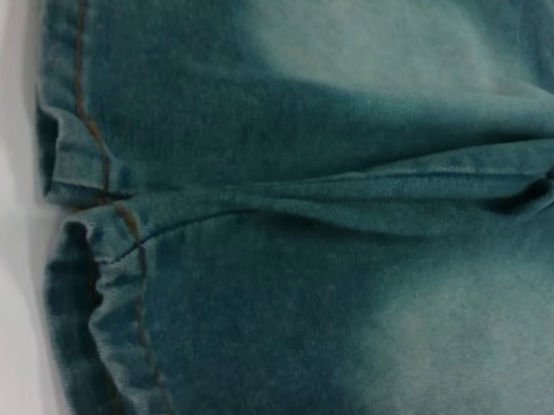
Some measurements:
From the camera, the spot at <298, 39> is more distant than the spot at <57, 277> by 8.8 centimetres.
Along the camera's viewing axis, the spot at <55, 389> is 18.8 centimetres out.
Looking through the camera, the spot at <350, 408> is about 23.5 centimetres away.
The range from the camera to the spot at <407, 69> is 31.3 centimetres.
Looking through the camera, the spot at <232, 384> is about 21.4 centimetres away.
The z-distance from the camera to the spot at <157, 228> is 20.3 centimetres.
